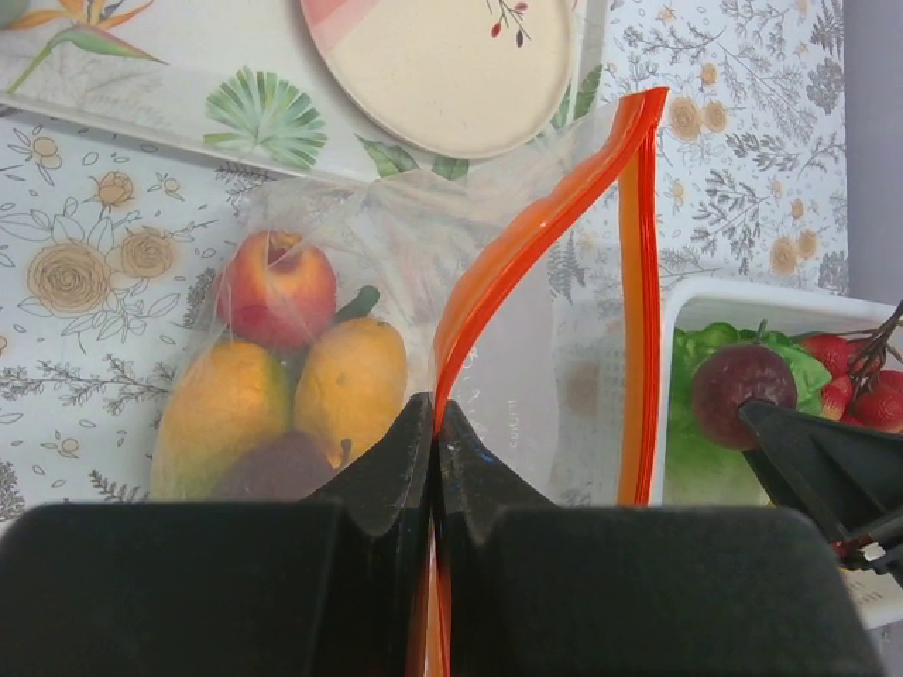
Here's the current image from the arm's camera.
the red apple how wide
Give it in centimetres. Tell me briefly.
About 6.2 centimetres.
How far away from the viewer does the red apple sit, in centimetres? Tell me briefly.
Maybe 28.6 centimetres.
